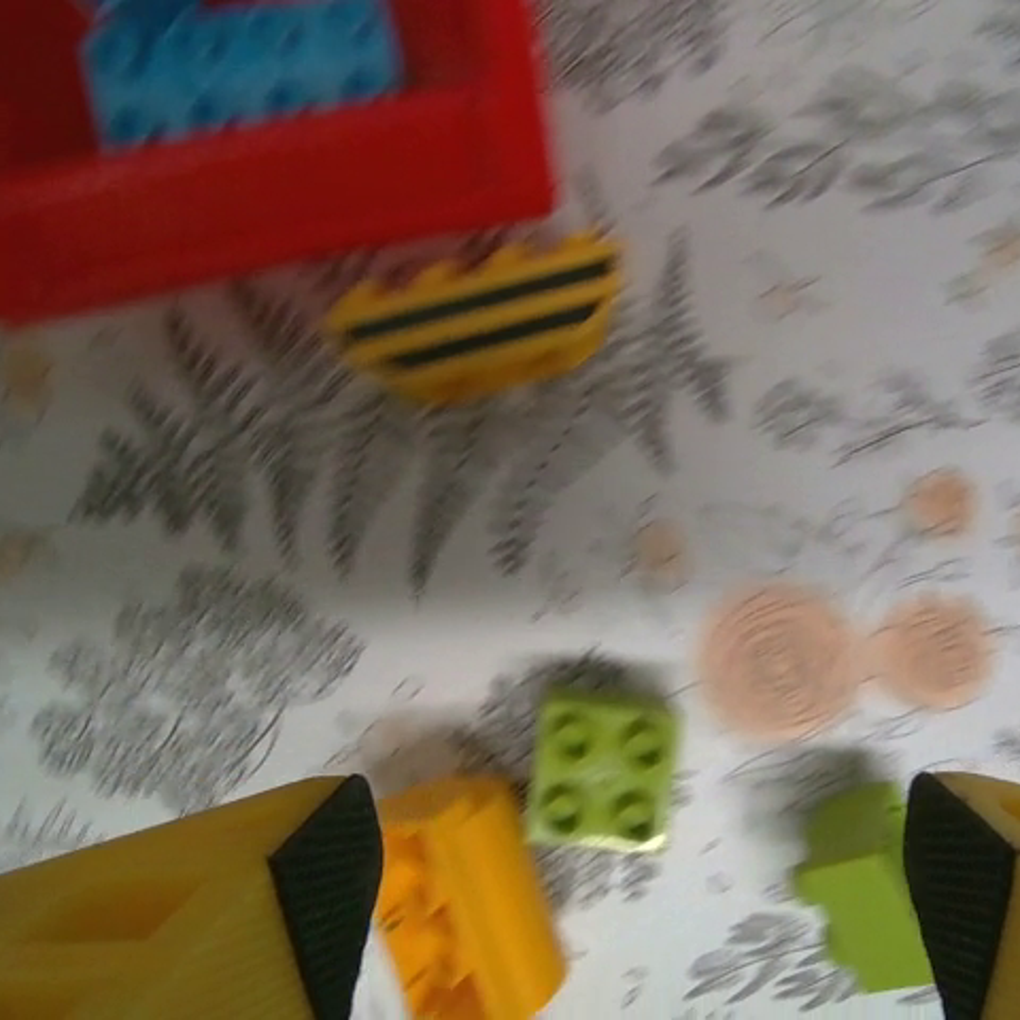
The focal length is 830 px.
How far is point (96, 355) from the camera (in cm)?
19.3
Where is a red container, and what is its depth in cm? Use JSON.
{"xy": [262, 202], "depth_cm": 16.3}
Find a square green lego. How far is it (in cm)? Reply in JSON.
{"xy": [604, 772], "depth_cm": 18.3}
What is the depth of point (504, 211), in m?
0.176
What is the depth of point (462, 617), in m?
0.200
